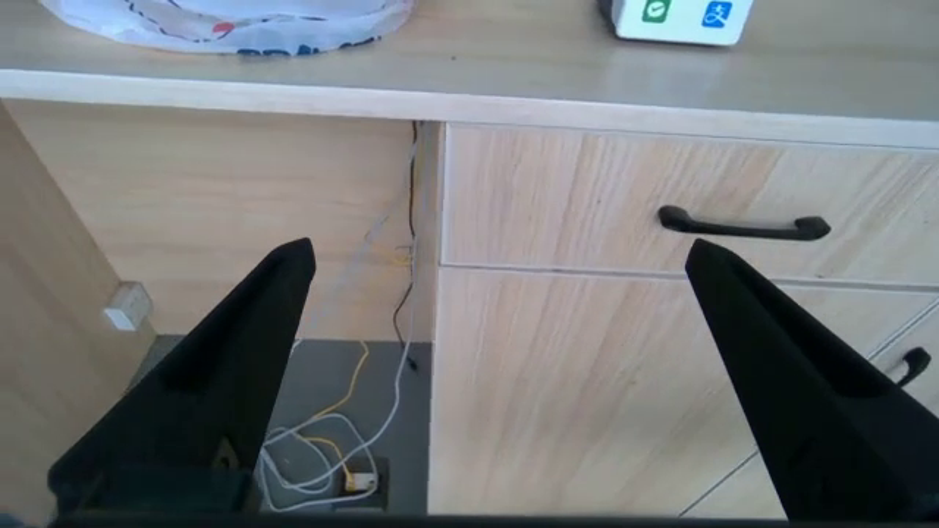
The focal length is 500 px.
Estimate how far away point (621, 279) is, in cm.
42.2
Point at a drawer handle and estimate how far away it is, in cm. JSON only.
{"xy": [810, 228], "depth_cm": 36.9}
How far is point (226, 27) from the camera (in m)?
0.31
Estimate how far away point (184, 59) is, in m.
0.31
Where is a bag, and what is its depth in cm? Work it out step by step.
Position in the image: (197, 27)
Edges: (77, 27), (399, 27)
Apparent size = 399 − 77 = 322 px
Actual size ≈ 20.5 cm
Depth = focal length × actual size / apparent size = 500 × 20.5 / 322 = 31.8 cm
